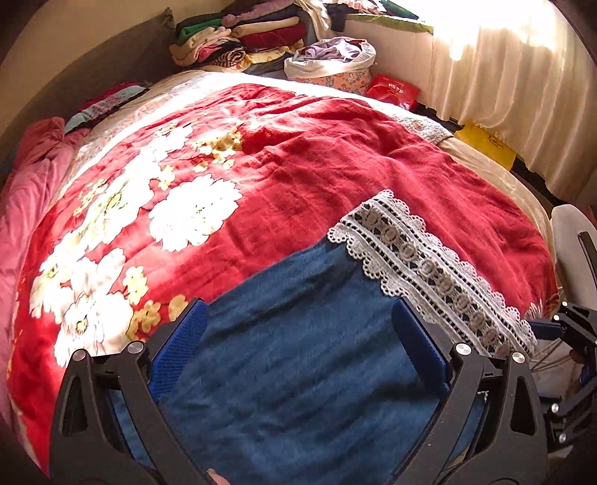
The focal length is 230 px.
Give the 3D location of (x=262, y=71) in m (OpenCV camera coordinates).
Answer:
(-0.240, -1.128, 1.245)

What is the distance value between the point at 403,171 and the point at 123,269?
32.3 cm

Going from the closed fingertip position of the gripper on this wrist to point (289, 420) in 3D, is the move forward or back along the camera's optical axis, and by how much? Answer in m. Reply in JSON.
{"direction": "back", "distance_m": 0.024}

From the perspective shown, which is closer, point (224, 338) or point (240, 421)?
point (240, 421)

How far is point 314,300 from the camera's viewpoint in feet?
0.49

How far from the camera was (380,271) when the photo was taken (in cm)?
15.5

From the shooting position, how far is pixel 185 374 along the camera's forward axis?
0.12 m

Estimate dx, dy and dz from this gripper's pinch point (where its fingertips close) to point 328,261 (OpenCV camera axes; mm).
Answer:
(22, -18, 28)

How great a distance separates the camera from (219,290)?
0.18 metres

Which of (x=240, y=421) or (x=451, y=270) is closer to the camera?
(x=240, y=421)

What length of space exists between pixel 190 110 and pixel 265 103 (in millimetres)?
212

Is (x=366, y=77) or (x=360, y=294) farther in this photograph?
(x=366, y=77)

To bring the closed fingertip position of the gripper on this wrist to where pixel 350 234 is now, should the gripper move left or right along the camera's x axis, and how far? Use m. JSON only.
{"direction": "right", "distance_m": 0.040}

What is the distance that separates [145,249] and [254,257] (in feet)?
0.42

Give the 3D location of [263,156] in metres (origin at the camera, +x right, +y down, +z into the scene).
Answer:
(-0.042, -0.099, 0.267)

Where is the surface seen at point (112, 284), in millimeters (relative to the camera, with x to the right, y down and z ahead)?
(-197, 50, 182)

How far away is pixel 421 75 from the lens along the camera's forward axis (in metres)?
1.01

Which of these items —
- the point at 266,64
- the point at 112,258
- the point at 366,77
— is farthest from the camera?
the point at 266,64

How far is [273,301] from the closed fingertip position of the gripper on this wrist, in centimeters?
2.5

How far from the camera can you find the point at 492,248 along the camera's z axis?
166mm

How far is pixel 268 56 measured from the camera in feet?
3.96

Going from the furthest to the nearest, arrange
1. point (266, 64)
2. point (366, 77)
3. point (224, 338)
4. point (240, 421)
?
point (266, 64) → point (366, 77) → point (224, 338) → point (240, 421)

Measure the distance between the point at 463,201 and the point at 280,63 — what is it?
162.2 centimetres

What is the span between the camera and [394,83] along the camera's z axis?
1.15 meters

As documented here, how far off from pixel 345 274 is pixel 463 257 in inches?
4.38

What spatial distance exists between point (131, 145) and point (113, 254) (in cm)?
35.7

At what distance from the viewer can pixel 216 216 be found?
0.750 ft
